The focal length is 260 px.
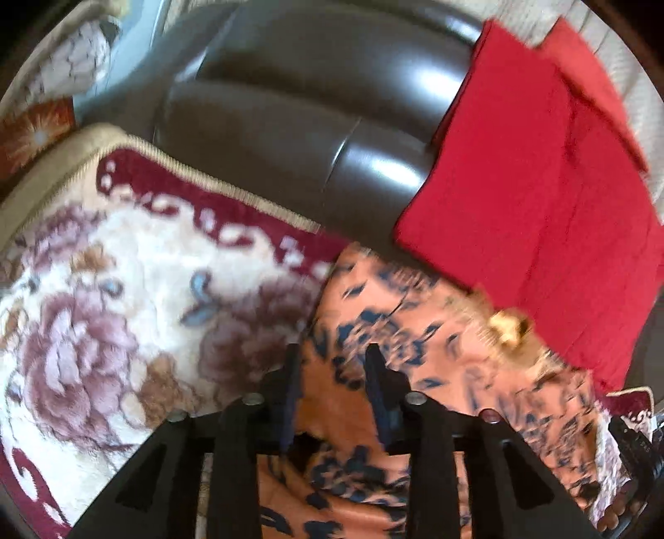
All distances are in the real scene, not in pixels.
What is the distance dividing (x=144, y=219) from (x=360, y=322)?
0.259 metres

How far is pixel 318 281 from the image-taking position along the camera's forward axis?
9.74 inches

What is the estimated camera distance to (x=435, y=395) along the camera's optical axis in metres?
0.163

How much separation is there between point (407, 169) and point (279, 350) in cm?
26.4

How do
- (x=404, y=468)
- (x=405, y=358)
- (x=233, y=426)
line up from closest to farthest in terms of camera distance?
(x=233, y=426)
(x=404, y=468)
(x=405, y=358)

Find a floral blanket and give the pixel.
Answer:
(104, 299)

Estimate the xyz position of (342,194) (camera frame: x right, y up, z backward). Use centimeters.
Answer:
(1.6, 11.4, -30.7)

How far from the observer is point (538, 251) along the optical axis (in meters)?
0.300

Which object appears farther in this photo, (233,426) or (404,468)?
(404,468)

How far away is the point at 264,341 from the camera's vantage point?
195 mm

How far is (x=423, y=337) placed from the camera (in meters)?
0.205

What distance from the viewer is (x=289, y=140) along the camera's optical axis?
29.9 cm

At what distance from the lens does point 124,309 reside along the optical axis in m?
0.158

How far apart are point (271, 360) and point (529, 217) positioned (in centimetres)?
39.7

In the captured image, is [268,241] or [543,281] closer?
[268,241]

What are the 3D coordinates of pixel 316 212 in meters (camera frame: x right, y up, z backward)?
(-0.017, 0.092, -0.318)

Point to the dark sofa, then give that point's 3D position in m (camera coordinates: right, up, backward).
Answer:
(299, 137), at (-0.041, 0.196, -0.297)

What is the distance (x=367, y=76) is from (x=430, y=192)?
0.206 metres

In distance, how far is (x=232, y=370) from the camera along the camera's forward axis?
0.172 meters
